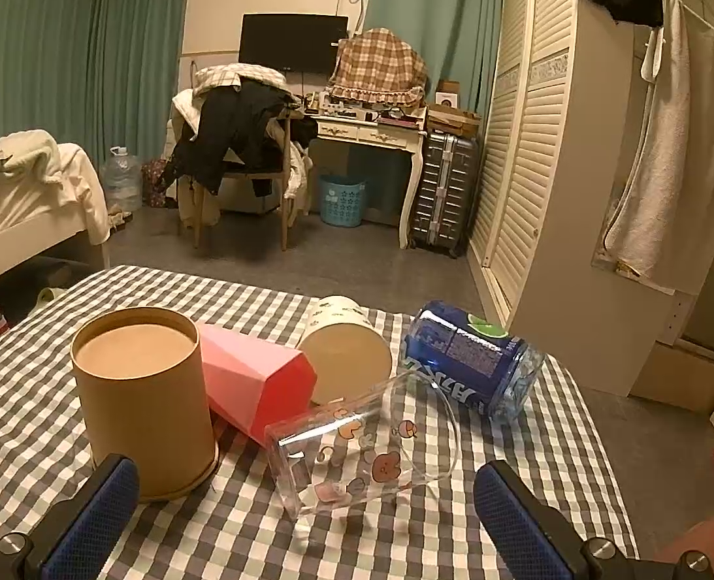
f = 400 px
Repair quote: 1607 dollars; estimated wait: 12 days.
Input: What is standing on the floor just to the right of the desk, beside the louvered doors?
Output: It is a dark grey suitcase.
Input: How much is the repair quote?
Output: The repair quote is 1607 dollars.
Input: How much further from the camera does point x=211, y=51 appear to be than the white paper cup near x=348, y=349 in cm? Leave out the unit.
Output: 222.2
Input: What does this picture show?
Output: It shows a bedroom with several containers on a checked cloth in front of a gripper, and a cluttered desk, a chair piled with clothes and a suitcase in the background.
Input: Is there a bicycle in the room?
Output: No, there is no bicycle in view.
